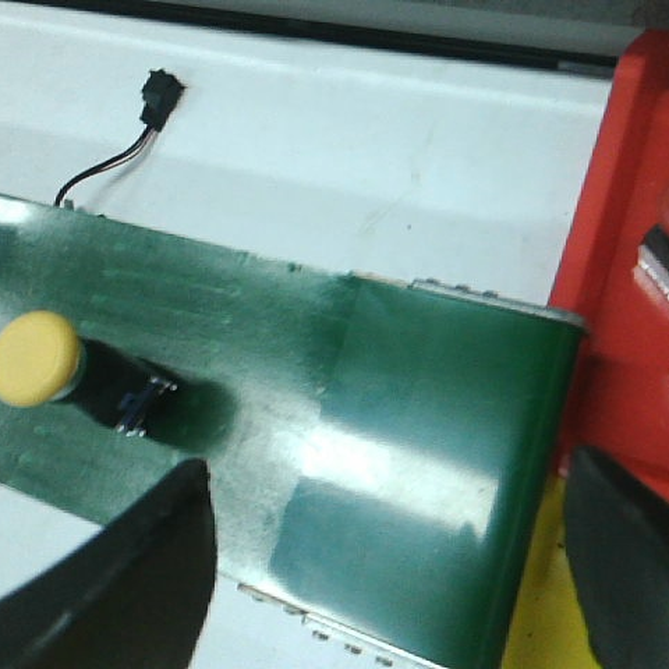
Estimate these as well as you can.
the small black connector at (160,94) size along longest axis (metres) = 0.04
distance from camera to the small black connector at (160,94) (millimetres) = 468
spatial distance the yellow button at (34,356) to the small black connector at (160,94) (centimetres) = 26
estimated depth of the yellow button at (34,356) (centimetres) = 27
